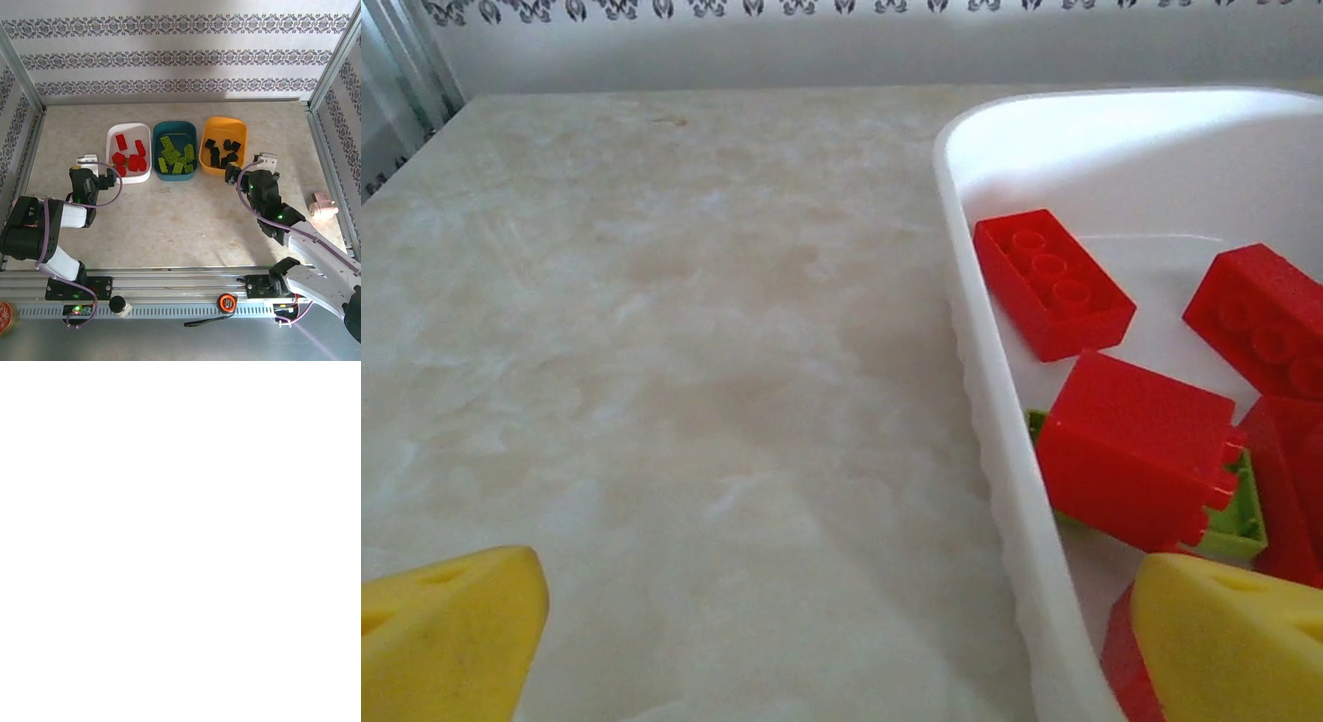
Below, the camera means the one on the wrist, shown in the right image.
The off-center distance of the white tub at column 993, row 407 from the gripper centerline is 34mm to the right.
The side-to-side move that centers the gripper on the lime green lego at column 1240, row 521 is 113mm to the right.
The forward distance from the fingertips along the approach axis to the white tub at column 993, row 407 is 44mm.
